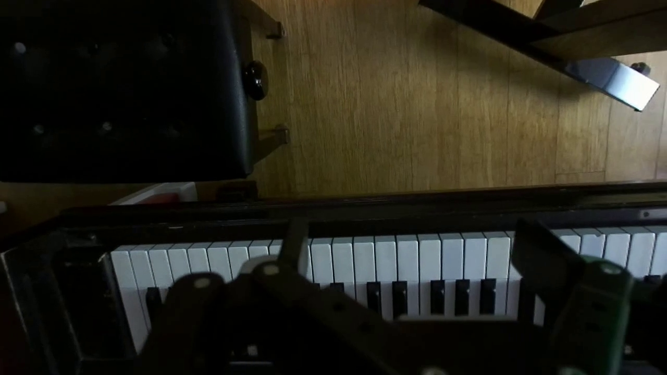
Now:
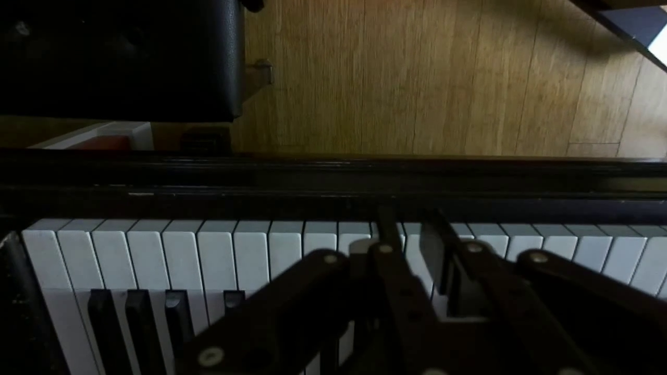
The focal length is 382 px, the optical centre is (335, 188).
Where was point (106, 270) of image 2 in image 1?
[155, 274]
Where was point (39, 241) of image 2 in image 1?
[119, 257]
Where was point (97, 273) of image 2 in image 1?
[151, 276]
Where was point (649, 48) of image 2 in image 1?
[606, 88]
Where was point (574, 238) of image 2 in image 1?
[438, 241]
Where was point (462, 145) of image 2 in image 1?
[456, 182]
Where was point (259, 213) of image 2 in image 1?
[244, 235]
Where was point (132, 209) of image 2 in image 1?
[171, 237]
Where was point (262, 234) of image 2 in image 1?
[245, 248]
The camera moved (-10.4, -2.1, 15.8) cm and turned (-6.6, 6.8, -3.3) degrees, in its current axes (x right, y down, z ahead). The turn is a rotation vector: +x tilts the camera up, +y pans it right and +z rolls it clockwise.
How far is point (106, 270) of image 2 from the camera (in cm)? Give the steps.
Same point in image 1: (155, 274)
Lens distortion: small
Without the rotation = (155, 274) rotated by (6.6, -6.8, 3.3) degrees = (96, 221)
Disparity in y = 221 − 270 = -49 px
Pixels from centre = 221 − 188 = 33 px
Depth = (focal length × move down − pixels from centre × move ahead) ÷ disparity = (382 × (-2.1) − 33 × 15.8) ÷ (-49) = (-802.2 − 521.4) ÷ (-49) = -1323.6 ÷ (-49) = 27.0 cm
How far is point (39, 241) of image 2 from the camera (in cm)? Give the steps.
Same point in image 1: (119, 257)
Lens distortion: small
Without the rotation = (119, 257) rotated by (6.6, -6.8, 3.3) degrees = (55, 201)
Disparity in y = 201 − 241 = -40 px
Pixels from centre = 201 − 188 = 13 px
Depth = (focal length × move down − pixels from centre × move ahead) ÷ disparity = (382 × (-2.1) − 13 × 15.8) ÷ (-40) = (-802.2 − 205.4) ÷ (-40) = -1007.6 ÷ (-40) = 25.2 cm
